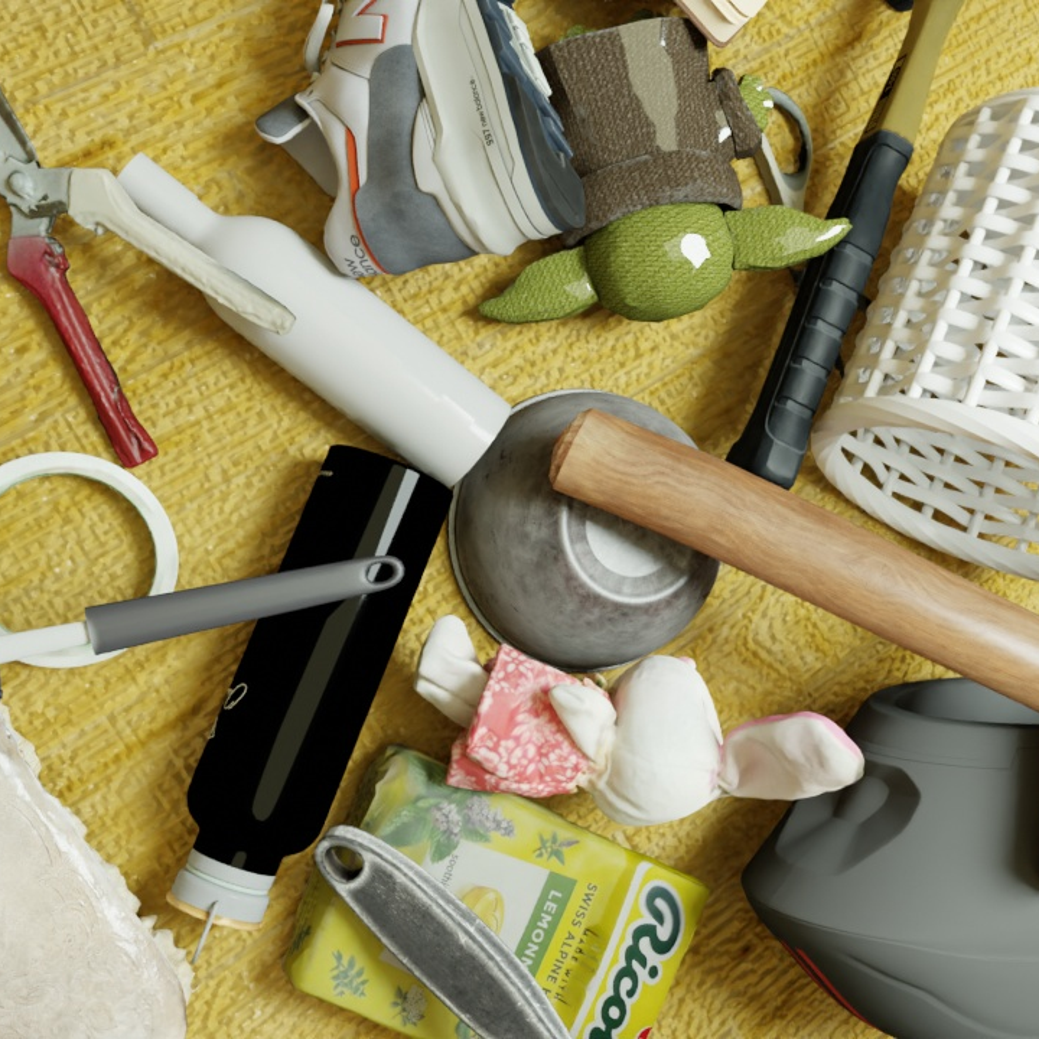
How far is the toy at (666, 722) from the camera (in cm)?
61.2
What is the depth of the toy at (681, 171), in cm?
64.9
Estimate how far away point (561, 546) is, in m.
0.613
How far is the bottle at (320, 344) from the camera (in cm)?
60.3
